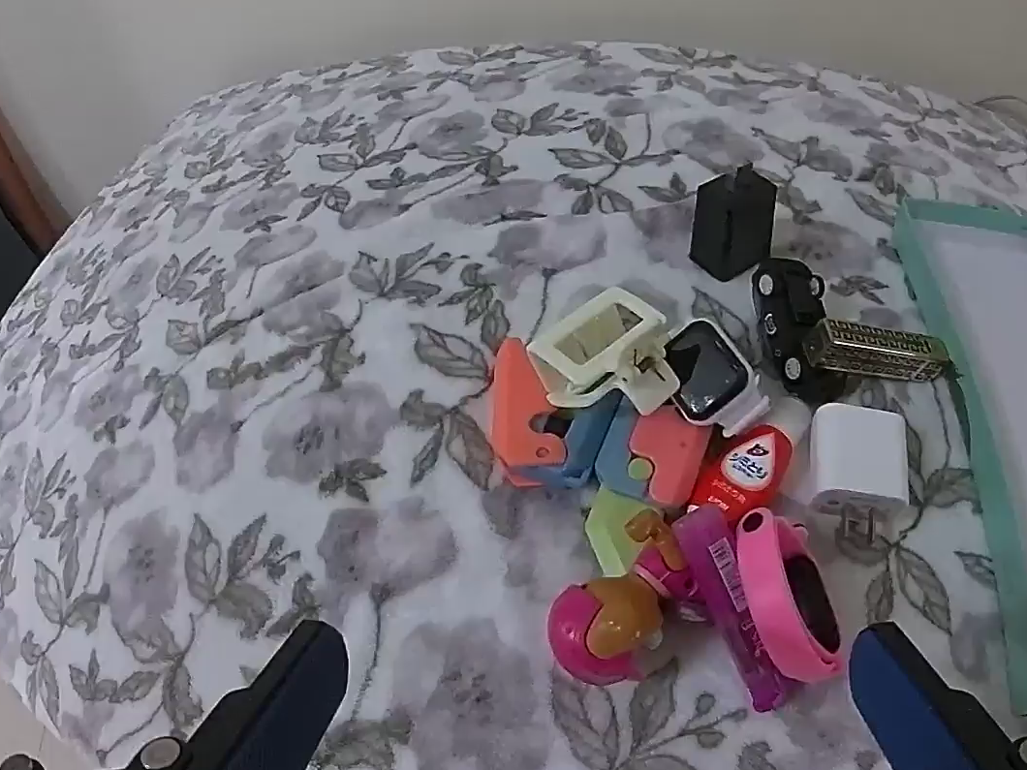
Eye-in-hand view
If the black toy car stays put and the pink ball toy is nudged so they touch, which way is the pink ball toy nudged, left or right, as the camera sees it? Right
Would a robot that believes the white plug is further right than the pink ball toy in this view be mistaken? No
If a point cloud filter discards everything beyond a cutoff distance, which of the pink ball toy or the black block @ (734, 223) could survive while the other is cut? The pink ball toy
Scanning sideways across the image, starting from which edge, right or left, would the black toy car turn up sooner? Right
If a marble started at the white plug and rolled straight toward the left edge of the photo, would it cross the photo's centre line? Yes
